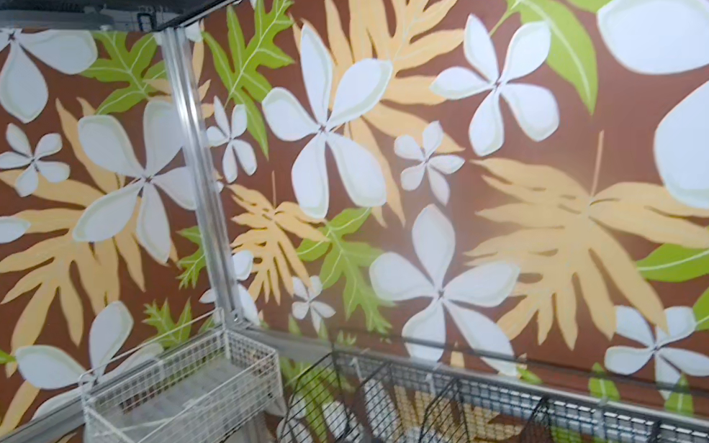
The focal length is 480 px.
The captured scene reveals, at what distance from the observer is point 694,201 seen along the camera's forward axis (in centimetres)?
44.2

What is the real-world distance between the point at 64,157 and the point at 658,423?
83.5 cm

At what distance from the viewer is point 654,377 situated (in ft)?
1.672

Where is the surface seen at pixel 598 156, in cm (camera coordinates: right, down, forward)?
(24.4, -6.2, 48.1)

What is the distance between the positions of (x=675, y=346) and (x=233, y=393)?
615mm

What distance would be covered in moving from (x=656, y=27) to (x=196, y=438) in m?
0.759

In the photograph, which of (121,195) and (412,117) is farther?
(121,195)

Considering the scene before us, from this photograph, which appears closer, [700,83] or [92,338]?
[700,83]

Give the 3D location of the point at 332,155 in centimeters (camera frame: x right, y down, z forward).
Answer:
(-3.1, -9.1, 70.2)

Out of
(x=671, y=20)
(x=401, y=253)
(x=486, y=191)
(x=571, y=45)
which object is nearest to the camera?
(x=671, y=20)

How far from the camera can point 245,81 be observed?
0.780 metres

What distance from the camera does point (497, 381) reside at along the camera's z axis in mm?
615

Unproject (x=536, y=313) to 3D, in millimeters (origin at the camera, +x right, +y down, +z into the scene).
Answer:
(212, 99, 571)

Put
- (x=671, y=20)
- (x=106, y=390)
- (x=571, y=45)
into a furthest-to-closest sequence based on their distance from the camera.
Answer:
(x=106, y=390), (x=571, y=45), (x=671, y=20)

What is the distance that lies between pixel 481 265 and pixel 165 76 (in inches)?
25.19

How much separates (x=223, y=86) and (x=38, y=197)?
32.1cm

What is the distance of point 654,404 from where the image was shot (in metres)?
0.516

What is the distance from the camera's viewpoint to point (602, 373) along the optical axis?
542mm

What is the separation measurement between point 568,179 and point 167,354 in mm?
706

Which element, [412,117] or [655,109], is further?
[412,117]

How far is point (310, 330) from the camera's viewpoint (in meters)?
0.838

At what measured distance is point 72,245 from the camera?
75.1 cm

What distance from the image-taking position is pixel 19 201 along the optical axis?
0.693m
